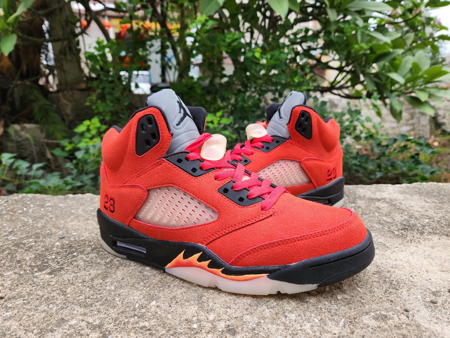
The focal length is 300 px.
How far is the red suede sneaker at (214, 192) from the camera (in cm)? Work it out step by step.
Edges: (109, 128), (335, 283)
Real size parallel to the image plane ≈ 28.1 cm
Size in the image = √((335 - 109)² + (283 - 128)²) = 274 px
Distance = focal length · real size / size in the image = 300 · 28.1 / 274 = 30.8 cm
